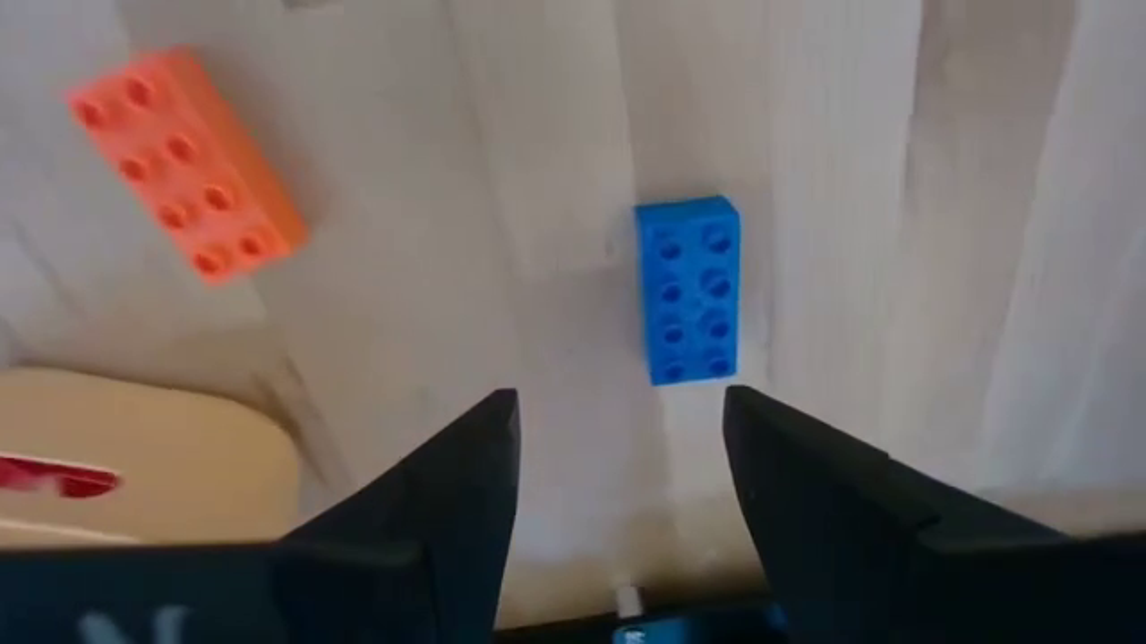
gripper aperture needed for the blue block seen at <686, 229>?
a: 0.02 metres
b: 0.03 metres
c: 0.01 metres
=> b: 0.03 metres
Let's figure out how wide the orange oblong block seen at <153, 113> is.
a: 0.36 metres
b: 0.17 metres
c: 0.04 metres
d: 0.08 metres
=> c: 0.04 metres
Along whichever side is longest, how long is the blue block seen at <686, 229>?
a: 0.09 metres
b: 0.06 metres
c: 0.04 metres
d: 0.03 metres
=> b: 0.06 metres
